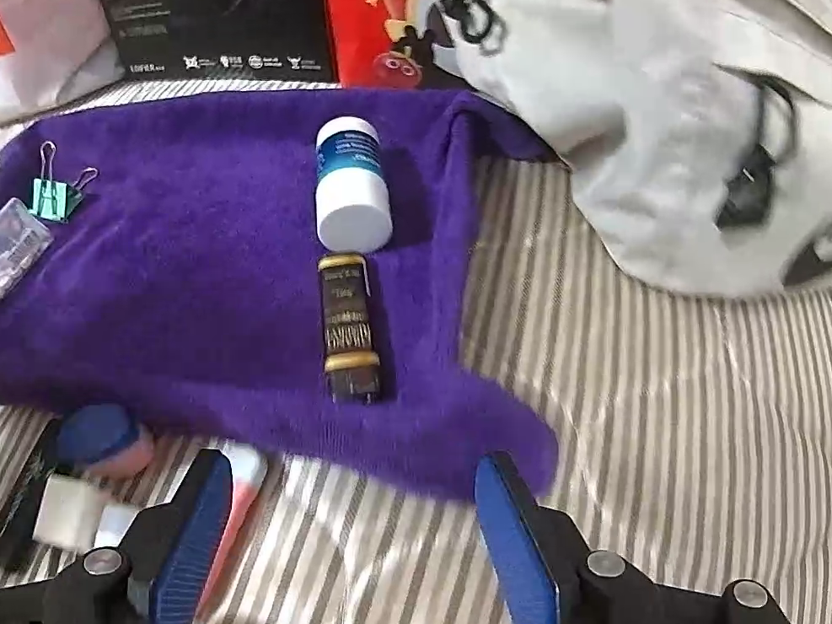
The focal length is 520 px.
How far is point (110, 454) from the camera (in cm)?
18.6
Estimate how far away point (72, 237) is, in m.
0.296
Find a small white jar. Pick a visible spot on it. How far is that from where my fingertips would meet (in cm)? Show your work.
Where the fingertips would meet: pixel (360, 471), depth: about 12.9 cm
Small white jar: pixel (351, 194), depth: about 23.5 cm
Forward = object depth - fingertip depth = 23.5 - 12.9 = 10.6 cm
Right of the fingertips: about -0.3 cm
Down from the fingertips: about -9.8 cm
Distance = sqrt(forward^2 + right^2 + down^2) = sqrt(10.6^2 + (-0.3)^2 + (-9.8)^2) = 14.4 cm
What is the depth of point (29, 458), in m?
0.207
